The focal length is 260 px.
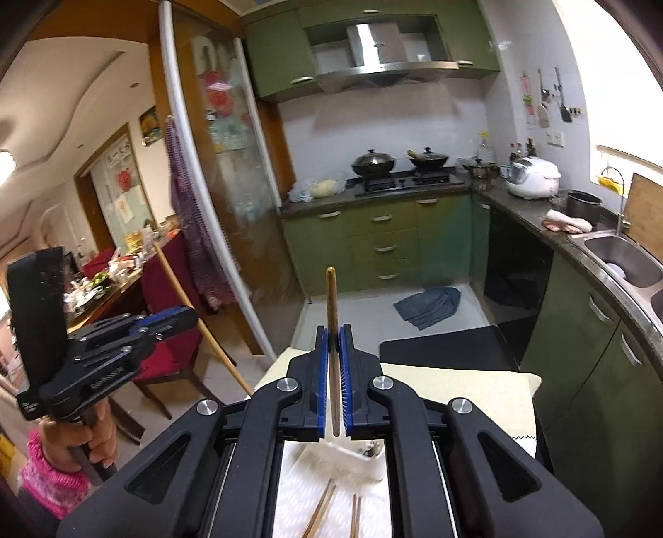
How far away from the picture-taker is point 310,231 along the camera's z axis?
1723mm

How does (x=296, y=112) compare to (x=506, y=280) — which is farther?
(x=296, y=112)

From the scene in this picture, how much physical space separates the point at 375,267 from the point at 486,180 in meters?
1.043

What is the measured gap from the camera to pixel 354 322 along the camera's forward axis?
1.780 meters

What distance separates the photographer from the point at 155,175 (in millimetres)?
2194

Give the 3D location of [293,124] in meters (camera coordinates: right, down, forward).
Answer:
(-0.301, -1.241, 1.848)

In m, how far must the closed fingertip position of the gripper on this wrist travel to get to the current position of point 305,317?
1.844

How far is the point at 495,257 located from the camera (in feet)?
4.058

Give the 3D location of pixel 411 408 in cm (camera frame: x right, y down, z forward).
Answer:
(2.3, 3.8, 6.3)

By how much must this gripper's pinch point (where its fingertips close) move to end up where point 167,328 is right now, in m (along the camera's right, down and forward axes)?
(-0.124, 0.005, 0.034)

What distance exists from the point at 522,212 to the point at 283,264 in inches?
57.18

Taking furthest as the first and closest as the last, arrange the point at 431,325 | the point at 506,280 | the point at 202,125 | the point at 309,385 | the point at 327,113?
the point at 327,113 → the point at 431,325 → the point at 506,280 → the point at 202,125 → the point at 309,385

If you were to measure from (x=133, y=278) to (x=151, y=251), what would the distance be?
10.07 inches

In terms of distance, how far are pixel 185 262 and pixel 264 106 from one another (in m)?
1.245

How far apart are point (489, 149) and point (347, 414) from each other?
91.52 inches

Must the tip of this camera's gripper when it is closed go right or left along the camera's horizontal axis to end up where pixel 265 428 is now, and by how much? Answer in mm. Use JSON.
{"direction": "left", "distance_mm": 18}

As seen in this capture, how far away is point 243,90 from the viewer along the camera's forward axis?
125.9 cm

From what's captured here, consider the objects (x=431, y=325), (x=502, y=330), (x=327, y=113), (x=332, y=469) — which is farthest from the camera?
(x=327, y=113)

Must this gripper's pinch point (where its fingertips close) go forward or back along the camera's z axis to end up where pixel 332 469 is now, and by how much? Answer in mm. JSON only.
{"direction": "forward", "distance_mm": 221}

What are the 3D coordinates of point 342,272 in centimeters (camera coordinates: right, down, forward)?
(9.2, -0.9, 187.6)

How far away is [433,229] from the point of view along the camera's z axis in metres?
1.596

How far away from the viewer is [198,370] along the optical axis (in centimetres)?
160.9

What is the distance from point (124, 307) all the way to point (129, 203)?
6.669 ft

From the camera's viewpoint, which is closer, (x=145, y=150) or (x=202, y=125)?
(x=202, y=125)

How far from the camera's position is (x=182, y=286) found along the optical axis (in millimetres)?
1162

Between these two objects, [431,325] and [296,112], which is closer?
[431,325]

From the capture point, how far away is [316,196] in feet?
5.889
